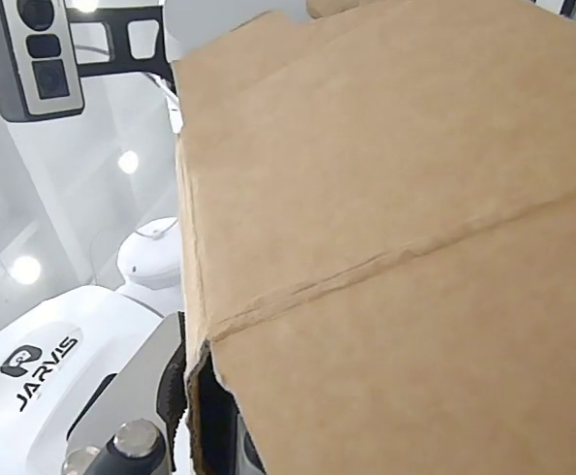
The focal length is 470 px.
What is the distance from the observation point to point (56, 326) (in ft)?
1.184

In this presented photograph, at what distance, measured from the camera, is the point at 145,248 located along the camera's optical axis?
0.516 m

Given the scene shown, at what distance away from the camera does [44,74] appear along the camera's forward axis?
0.718ft

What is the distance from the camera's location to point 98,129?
502.9 cm

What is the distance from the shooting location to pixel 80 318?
1.211ft

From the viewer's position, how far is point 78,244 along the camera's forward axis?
16.211 ft

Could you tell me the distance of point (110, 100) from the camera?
16.871ft

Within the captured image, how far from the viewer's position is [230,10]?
0.640 feet

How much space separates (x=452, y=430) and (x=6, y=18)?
0.775 feet

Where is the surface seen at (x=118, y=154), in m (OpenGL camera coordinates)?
(-1.997, 0.948, -5.405)

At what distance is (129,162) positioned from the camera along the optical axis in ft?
18.391

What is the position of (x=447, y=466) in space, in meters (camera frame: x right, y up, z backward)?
(0.019, -0.028, -0.054)

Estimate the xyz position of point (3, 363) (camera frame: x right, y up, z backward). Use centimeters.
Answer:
(-22.5, -9.6, -33.0)
